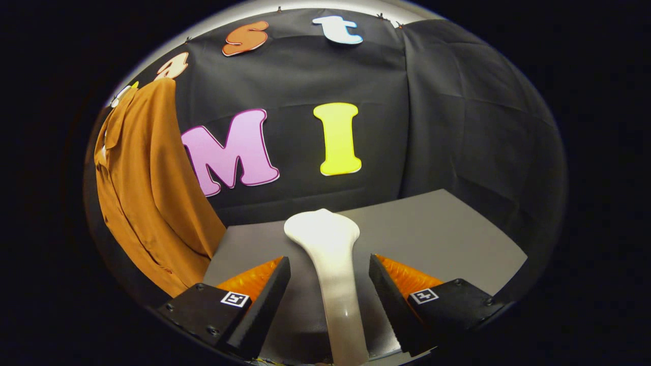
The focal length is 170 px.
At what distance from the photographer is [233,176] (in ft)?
1.86

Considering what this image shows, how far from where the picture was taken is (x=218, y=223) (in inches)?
10.95

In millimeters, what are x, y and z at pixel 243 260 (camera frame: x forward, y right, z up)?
(225, -141, -132)

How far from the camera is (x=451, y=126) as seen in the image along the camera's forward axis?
52.3cm

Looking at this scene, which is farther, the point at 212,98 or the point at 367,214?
the point at 212,98

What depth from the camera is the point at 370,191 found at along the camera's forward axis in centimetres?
81.0

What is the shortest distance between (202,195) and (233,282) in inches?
8.91

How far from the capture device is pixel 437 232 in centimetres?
23.0

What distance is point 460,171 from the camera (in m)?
0.56

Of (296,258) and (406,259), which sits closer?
(406,259)

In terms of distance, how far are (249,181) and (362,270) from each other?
56.5 cm

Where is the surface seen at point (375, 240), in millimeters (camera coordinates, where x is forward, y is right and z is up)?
(244, 72, -90)

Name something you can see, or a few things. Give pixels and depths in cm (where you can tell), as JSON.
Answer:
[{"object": "grey counter", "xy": [447, 228], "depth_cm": 23.0}, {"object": "white garment steamer", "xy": [330, 265], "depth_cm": 17.9}, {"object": "orange shirt", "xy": [148, 188]}]

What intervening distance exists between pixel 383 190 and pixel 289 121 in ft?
1.94

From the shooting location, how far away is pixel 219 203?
1.937ft

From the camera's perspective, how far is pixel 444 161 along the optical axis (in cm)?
62.3

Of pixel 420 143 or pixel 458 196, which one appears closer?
pixel 458 196

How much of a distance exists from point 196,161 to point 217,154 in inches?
4.26
